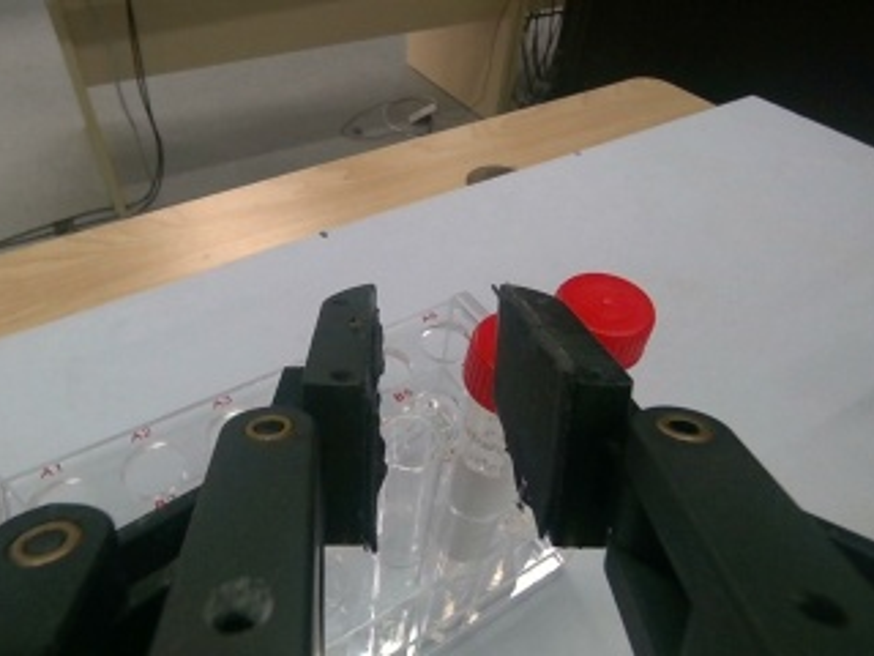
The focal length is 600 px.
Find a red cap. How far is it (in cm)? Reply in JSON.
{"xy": [607, 302], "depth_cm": 12.4}
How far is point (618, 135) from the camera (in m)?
0.483
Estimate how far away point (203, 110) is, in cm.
196.5
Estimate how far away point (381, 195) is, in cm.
41.6
